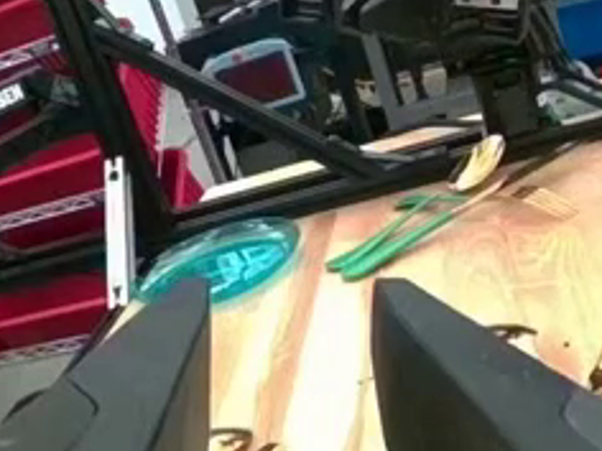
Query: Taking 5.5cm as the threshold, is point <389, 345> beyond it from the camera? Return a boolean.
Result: true
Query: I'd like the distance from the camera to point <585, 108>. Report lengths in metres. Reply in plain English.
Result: The distance between the lens and point <585, 108> is 0.749m.
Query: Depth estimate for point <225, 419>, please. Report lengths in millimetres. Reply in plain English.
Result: Measured from the camera, point <225, 419> is 503mm away.
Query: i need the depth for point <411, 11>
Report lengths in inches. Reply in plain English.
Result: Point <411, 11> sits 22.2in from the camera.
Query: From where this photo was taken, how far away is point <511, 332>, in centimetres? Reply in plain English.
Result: In this image, the depth of point <511, 332> is roughly 47.0cm.
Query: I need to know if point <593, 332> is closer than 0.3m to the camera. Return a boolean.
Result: false
